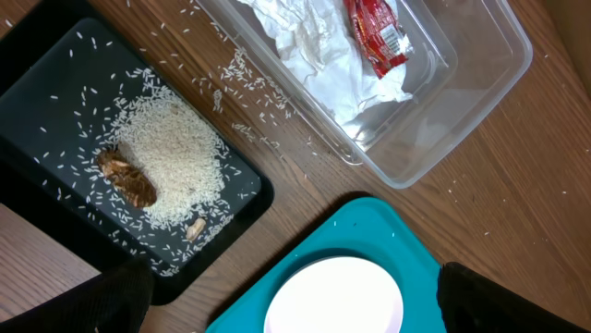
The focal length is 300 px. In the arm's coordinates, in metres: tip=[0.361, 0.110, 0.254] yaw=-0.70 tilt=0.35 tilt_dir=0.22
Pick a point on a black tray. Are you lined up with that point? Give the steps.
Black tray: pixel (43, 74)
Where the gripper would land: (248, 159)
Gap right in the image ≈ -0.191 m
Gap up in the image ≈ 0.087 m
Image right, in the arm's axes = (cos(yaw), sin(yaw)) = (cos(-0.70), sin(-0.70)) = (0.765, -0.644)
Image up, in the arm's axes = (-sin(yaw), cos(yaw)) = (0.644, 0.765)
Move = gap right × image right + gap up × image up = -0.191 × (0.765, -0.644) + 0.087 × (0.644, 0.765) = (-0.090, 0.190) m
New position = tip + move = (0.361, 0.110) + (-0.090, 0.190) = (0.271, 0.300) m
Distance to move = √((-0.090)² + 0.190²) = 0.210 m
Lined up (within 0.02 m)? 0.210 ≥ 0.02, so no
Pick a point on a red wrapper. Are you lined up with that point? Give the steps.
Red wrapper: pixel (380, 36)
Where the gripper would land: (248, 159)
Gap right in the image ≈ 0.139 m
Gap up in the image ≈ 0.131 m
Image right, in the arm's axes = (cos(yaw), sin(yaw)) = (cos(-0.70), sin(-0.70)) = (0.765, -0.644)
Image up, in the arm's axes = (-sin(yaw), cos(yaw)) = (0.644, 0.765)
Move = gap right × image right + gap up × image up = 0.139 × (0.765, -0.644) + 0.131 × (0.644, 0.765) = (0.191, 0.011) m
New position = tip + move = (0.361, 0.110) + (0.191, 0.011) = (0.552, 0.121) m
Distance to move = √(0.191² + 0.011²) = 0.191 m
Lined up (within 0.02 m)? 0.191 ≥ 0.02, so no
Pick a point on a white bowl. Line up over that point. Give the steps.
White bowl: pixel (339, 297)
Where the gripper would land: (248, 159)
Gap right in the image ≈ 0.113 m
Gap up in the image ≈ -0.186 m
Image right, in the arm's axes = (cos(yaw), sin(yaw)) = (cos(-0.70), sin(-0.70)) = (0.765, -0.644)
Image up, in the arm's axes = (-sin(yaw), cos(yaw)) = (0.644, 0.765)
Move = gap right × image right + gap up × image up = 0.113 × (0.765, -0.644) + (-0.186) × (0.644, 0.765) = (-0.033, -0.215) m
New position = tip + move = (0.361, 0.110) + (-0.033, -0.215) = (0.328, -0.105) m
Distance to move = √((-0.033)² + (-0.215)²) = 0.218 m
Lined up already (within 0.02 m)? 0.218 ≥ 0.02, so no
